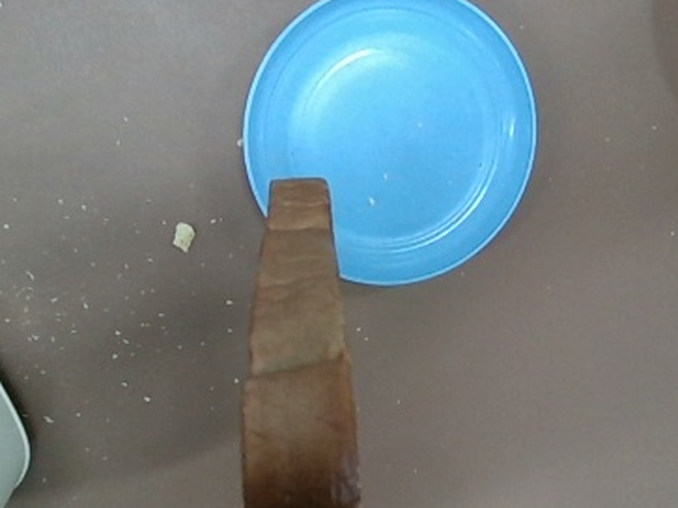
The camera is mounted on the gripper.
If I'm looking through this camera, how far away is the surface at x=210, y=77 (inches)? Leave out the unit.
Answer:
18.8
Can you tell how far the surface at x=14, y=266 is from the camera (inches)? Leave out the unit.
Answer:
19.2
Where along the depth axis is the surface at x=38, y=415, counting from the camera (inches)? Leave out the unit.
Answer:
20.3
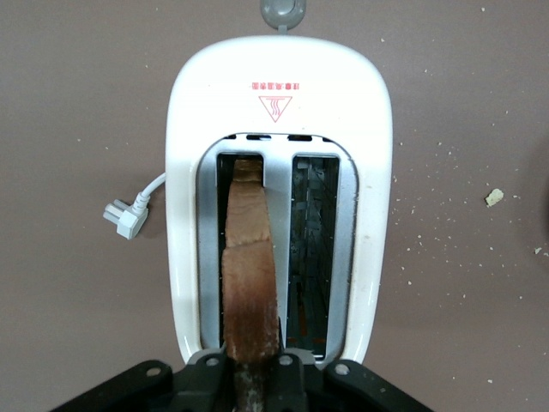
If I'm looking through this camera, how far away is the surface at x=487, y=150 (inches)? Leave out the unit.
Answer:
13.1
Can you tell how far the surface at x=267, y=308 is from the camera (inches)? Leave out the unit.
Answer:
4.7
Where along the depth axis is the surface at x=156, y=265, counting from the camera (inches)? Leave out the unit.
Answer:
14.5
